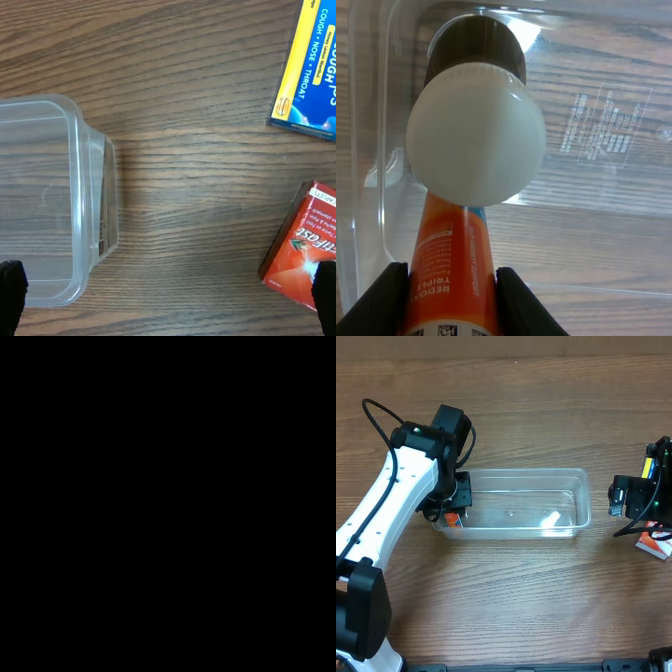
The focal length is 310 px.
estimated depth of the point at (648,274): 10.0 inches
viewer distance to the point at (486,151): 2.5 inches
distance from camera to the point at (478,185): 2.6 inches
